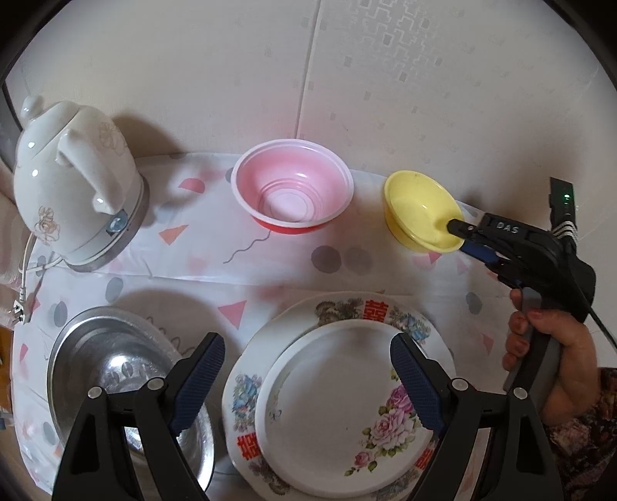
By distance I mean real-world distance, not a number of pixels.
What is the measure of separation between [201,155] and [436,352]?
353 mm

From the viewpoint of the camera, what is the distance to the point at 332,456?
148 millimetres

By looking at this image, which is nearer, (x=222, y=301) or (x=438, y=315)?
(x=222, y=301)

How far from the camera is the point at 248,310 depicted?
0.204 metres

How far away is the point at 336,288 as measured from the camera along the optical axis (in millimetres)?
226

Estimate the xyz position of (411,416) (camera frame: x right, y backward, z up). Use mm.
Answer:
(94, -167, -133)

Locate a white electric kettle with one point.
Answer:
(73,185)

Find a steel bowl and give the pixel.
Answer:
(112, 370)

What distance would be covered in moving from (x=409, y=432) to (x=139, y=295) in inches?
11.17

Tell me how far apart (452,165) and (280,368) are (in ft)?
1.151

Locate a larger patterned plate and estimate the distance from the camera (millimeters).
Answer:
[397,312], 188 millimeters

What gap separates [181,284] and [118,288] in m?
0.077

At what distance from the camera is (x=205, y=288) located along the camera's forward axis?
0.671 feet

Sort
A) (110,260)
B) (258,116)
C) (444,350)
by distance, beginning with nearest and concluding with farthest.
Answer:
(444,350) < (110,260) < (258,116)

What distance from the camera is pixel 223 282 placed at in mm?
210

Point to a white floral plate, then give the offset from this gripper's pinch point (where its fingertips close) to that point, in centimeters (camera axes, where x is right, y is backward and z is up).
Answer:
(339, 409), offset (2.8, -3.9, -8.2)

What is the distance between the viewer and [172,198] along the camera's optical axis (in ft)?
0.780

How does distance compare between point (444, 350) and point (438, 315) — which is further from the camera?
point (438, 315)

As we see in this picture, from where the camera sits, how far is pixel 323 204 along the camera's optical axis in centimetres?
25.6

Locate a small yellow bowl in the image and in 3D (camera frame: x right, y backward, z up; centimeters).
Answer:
[420,212], at (15.5, -28.8, 7.5)

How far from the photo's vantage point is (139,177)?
0.218 m

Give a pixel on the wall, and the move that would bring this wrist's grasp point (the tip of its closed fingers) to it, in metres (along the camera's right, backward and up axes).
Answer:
[347,77], offset (0.043, -0.054, 0.233)

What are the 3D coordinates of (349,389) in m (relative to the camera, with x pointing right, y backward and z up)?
(0.036, -0.177, -0.102)
